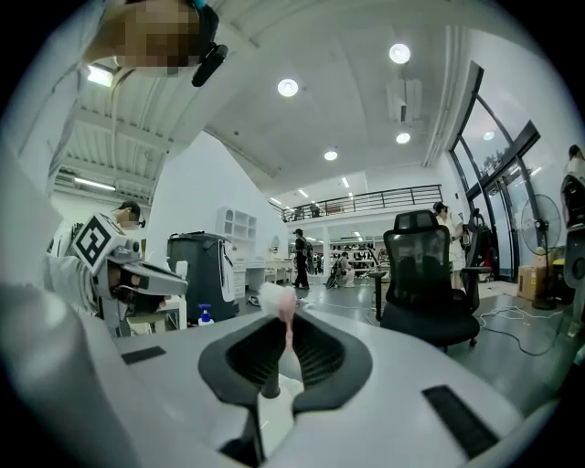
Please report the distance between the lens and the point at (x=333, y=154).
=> Depth: 4.73 m.
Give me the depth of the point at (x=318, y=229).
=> I'd say 6.29 m.
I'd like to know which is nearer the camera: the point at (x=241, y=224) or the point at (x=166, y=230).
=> the point at (x=166, y=230)
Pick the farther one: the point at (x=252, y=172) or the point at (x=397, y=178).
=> Farther: the point at (x=252, y=172)
